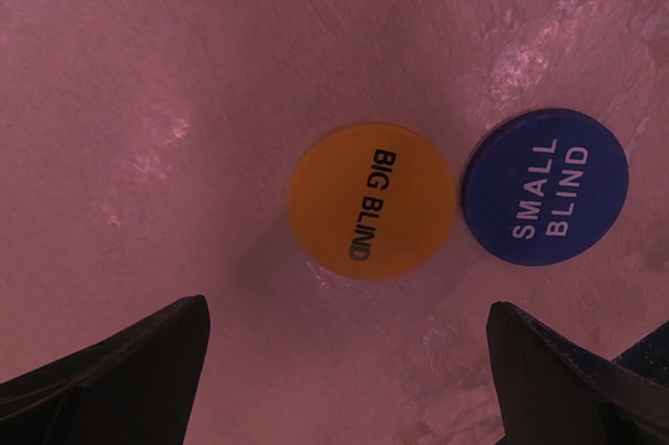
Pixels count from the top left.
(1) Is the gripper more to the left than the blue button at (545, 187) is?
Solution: yes
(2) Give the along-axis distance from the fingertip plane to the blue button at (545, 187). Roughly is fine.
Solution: That'd be 3 cm.
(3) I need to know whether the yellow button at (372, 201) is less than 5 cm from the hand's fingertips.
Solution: yes
